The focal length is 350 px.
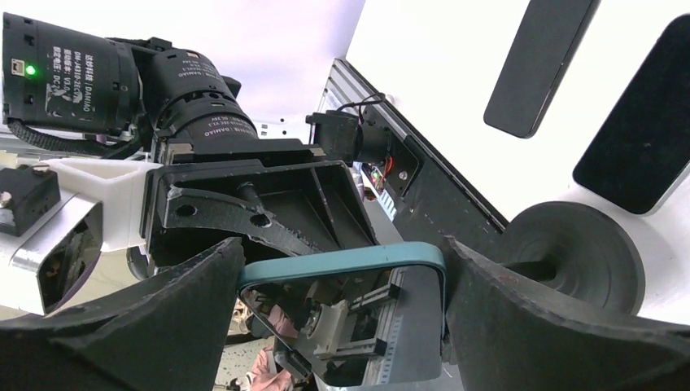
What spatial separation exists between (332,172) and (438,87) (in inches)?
14.10

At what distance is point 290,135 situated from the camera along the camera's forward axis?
516 mm

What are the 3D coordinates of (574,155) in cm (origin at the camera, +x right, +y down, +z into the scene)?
(22.0, -4.1, 33.4)

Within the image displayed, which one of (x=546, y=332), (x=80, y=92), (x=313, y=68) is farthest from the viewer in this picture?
(x=313, y=68)

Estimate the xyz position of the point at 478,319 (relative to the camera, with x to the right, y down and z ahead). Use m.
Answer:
(0.040, 0.036, 0.104)

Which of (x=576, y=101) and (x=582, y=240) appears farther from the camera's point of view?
(x=576, y=101)

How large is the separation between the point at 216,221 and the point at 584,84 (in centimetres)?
35.1

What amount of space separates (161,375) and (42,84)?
0.574 feet

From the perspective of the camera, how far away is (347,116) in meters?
0.593

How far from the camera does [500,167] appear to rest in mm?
407

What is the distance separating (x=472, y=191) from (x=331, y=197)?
0.946ft

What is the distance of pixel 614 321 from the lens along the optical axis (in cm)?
6.4

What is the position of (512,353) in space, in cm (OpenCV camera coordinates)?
(4.0, 3.7, 8.4)

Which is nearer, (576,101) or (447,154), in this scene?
(576,101)

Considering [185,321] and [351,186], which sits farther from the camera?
[351,186]

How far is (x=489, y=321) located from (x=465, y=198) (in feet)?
1.193

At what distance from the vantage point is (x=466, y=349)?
115 millimetres

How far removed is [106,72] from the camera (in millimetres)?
192

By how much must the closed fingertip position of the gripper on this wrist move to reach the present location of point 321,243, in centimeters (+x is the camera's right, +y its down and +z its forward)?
(-1.1, 0.6, 3.3)

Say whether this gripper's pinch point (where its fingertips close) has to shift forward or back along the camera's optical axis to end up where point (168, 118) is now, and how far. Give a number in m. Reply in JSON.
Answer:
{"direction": "forward", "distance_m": 0.068}

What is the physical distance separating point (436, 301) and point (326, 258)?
43mm

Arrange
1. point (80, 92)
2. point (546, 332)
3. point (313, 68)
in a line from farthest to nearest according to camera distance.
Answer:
point (313, 68), point (80, 92), point (546, 332)

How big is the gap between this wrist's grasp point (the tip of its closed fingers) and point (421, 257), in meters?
0.038

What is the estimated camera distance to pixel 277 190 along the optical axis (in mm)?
189

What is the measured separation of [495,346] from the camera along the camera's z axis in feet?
0.305

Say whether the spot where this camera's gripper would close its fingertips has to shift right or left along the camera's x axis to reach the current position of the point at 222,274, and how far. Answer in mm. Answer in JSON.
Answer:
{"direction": "left", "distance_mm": 40}

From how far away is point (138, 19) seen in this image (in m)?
0.634
